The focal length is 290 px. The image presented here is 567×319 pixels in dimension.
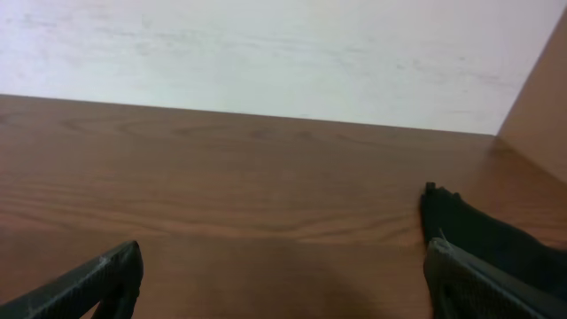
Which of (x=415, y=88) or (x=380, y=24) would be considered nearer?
(x=380, y=24)

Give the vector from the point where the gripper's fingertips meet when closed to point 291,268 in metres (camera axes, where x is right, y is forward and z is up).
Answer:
(0.011, 0.199, -0.078)

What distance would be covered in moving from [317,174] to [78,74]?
0.504 metres

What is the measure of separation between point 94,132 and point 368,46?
1.709 ft

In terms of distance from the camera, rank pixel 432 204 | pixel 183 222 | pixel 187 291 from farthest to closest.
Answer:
pixel 432 204 > pixel 183 222 > pixel 187 291

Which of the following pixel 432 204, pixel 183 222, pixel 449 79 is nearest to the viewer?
pixel 183 222

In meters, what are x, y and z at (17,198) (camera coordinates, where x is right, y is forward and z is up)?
(-0.309, 0.334, -0.048)

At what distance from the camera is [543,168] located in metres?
0.550

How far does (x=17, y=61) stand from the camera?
542mm

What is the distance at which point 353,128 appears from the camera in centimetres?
61.3

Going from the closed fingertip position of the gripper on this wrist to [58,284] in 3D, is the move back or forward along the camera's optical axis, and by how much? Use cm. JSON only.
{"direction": "back", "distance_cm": 2.9}

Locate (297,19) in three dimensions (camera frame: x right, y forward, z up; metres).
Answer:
(0.030, 0.527, 0.254)

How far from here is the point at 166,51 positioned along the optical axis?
545 mm

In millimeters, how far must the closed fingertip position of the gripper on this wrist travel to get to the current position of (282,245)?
233

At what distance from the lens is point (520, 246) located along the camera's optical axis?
1.143 ft

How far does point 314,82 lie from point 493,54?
36.2 centimetres

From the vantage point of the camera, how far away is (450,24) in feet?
1.774

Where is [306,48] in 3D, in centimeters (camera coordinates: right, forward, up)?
(4.8, 55.3, 21.1)

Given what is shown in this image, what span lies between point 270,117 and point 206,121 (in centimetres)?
13.4

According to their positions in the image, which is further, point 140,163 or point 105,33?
point 105,33

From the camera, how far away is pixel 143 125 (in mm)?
523

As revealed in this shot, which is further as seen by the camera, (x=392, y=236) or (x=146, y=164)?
(x=146, y=164)

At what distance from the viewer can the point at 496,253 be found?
33.9 cm

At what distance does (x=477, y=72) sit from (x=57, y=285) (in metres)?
0.726

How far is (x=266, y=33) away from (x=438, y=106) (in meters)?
0.402

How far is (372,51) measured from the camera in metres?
0.561

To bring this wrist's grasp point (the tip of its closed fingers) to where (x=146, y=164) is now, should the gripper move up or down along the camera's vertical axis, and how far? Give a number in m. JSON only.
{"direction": "up", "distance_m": 0.026}
